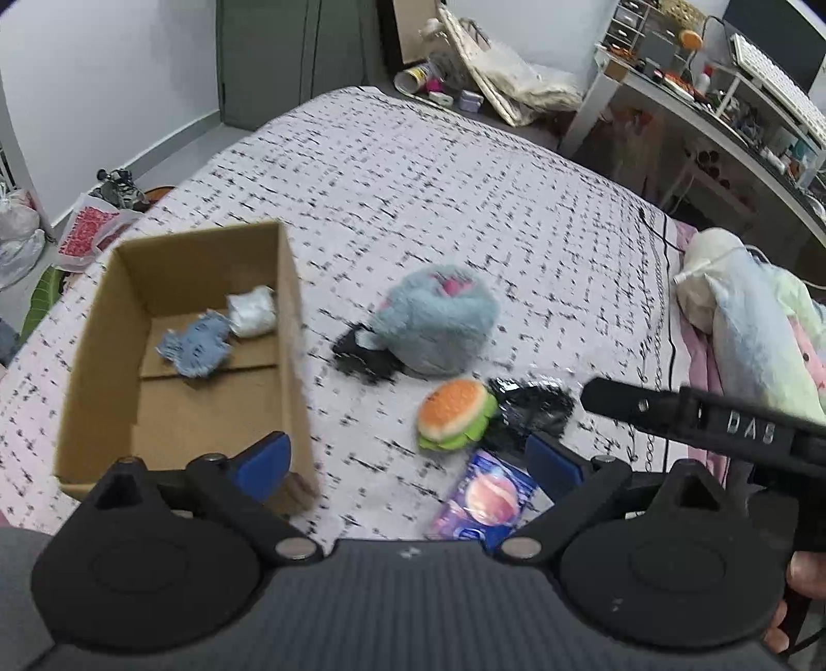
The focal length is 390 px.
Q: Along the camera axes (x right, y down, z forward), how far is the fluffy blue plush from the camera in each direction? Give signed values in cm.
A: (2.2, -1.8, 27.6)
Q: In cm, what is the displacement from the camera's optical center to the purple packet? Use the axes x right, y down, z forward.
A: (5.1, 10.1, 23.7)
Q: What translation vector, in cm, points from the camera to the burger toy? Axes: x right, y down, z forward.
A: (3.0, 4.5, 25.4)
